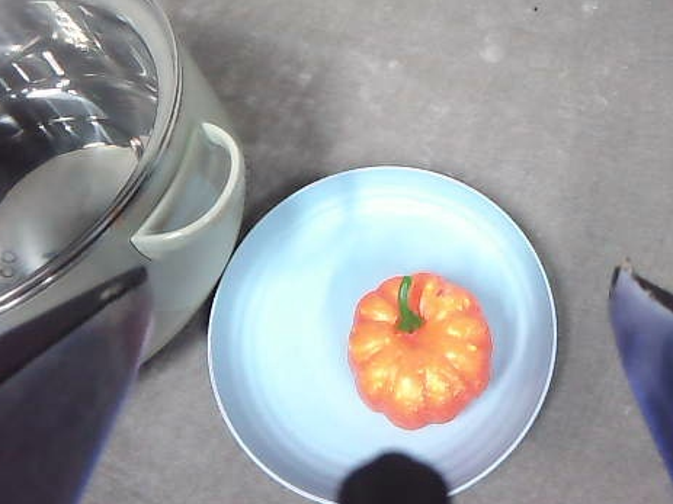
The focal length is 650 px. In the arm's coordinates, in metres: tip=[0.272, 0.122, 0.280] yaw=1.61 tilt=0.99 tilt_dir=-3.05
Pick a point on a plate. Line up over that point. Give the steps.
Plate: pixel (285, 305)
Spot straight below the gripper: (413, 491)
Gap right in the picture ~ -0.078 m
Gap up in the picture ~ 0.104 m
Picture right, in the arm's axes = (cos(yaw), sin(yaw)) = (cos(1.61), sin(1.61)) = (-0.039, 0.999)
Picture up, in the arm's axes = (-sin(yaw), cos(yaw)) = (-0.999, -0.039)
Move = gap right * picture right + gap up * picture up = -0.078 * (-0.039, 0.999) + 0.104 * (-0.999, -0.039) = (-0.101, -0.082) m
Goal = tip + move = (0.272, 0.122) + (-0.101, -0.082) = (0.171, 0.040) m
Length of the move = sqrt((-0.101)**2 + (-0.082)**2) = 0.130 m
Lined up to begin with (within 0.02 m)? 0.130 >= 0.02, so no
